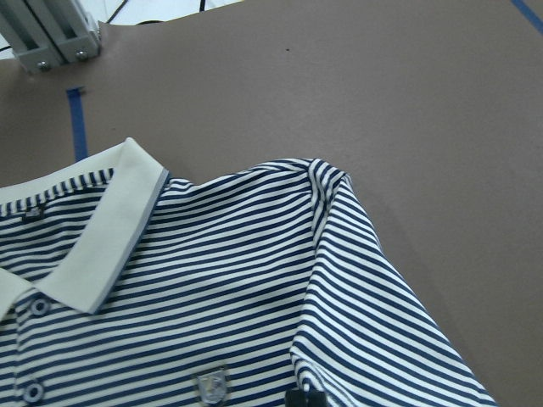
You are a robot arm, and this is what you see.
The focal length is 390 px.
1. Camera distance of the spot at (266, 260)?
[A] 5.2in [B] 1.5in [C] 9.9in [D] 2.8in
[C] 9.9in
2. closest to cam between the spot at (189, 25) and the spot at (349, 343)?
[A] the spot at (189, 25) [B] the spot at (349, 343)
[B] the spot at (349, 343)
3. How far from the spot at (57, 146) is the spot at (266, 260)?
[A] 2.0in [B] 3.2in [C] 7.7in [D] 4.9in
[C] 7.7in
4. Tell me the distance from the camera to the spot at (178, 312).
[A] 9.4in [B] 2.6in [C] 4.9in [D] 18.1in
[A] 9.4in
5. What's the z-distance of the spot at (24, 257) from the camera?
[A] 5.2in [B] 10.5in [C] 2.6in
[B] 10.5in
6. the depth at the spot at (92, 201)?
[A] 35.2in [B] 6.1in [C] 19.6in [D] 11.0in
[D] 11.0in
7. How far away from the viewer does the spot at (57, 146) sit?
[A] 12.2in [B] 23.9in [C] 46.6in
[A] 12.2in
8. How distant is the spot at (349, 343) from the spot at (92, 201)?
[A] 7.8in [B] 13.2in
[A] 7.8in
